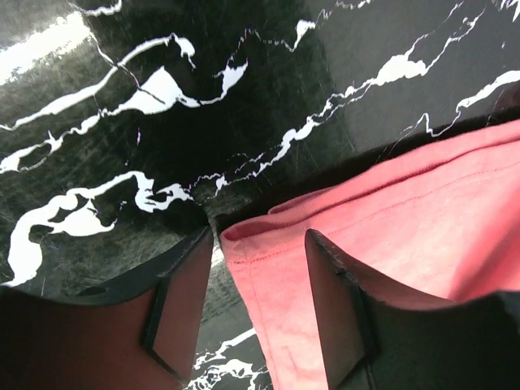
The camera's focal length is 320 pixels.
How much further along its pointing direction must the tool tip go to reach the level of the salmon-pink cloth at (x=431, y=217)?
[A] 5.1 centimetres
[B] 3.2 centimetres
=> B
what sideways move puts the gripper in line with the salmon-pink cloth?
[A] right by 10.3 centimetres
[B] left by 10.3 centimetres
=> A
